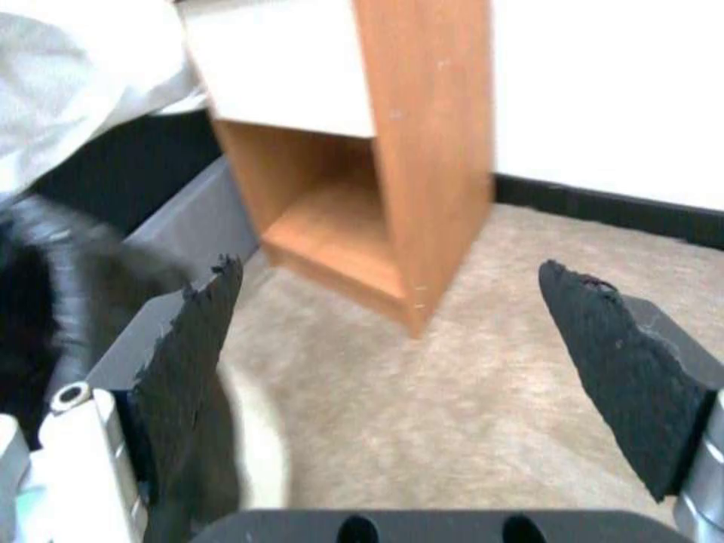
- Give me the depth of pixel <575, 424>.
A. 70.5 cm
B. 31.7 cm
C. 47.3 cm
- C
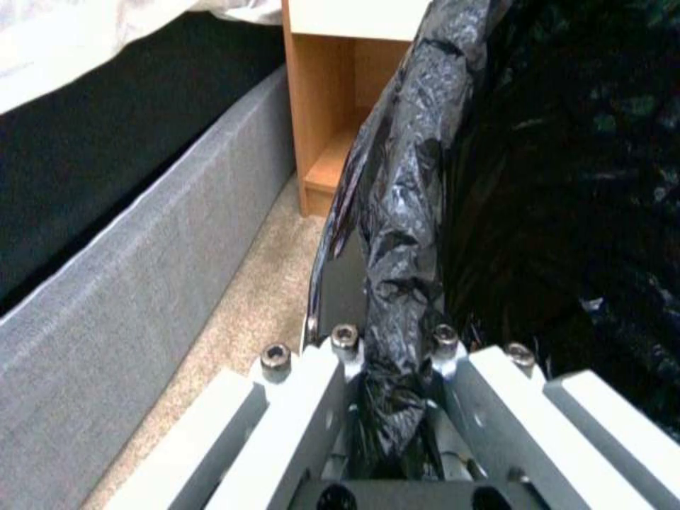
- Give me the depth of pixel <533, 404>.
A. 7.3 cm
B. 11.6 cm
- A
